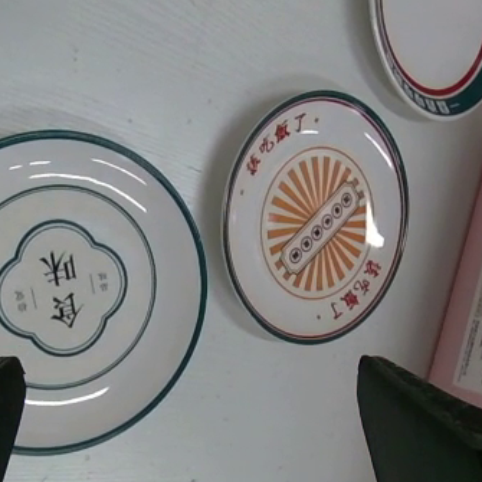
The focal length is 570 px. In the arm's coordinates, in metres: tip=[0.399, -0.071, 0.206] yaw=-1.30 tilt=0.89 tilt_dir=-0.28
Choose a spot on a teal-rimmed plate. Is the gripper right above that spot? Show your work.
Teal-rimmed plate: at (442, 7)
Going straight down, the gripper lands at: (10, 291)
Offset right in the image ~ 0.345 m
Offset up in the image ~ 0.203 m
Image right, in the arm's axes = (cos(yaw), sin(yaw)) = (cos(-1.30), sin(-1.30)) = (0.267, -0.964)
Image up, in the arm's axes = (-sin(yaw), cos(yaw)) = (0.964, 0.267)
Move = offset right * image right + offset up * image up = 0.345 * (0.267, -0.964) + 0.203 * (0.964, 0.267) = (0.288, -0.278) m
New position = tip + move = (0.399, -0.071) + (0.288, -0.278) = (0.687, -0.349) m
Length of the move = sqrt(0.288**2 + (-0.278)**2) = 0.400 m
Lined up (within 0.02 m)? 0.400 >= 0.02, so no
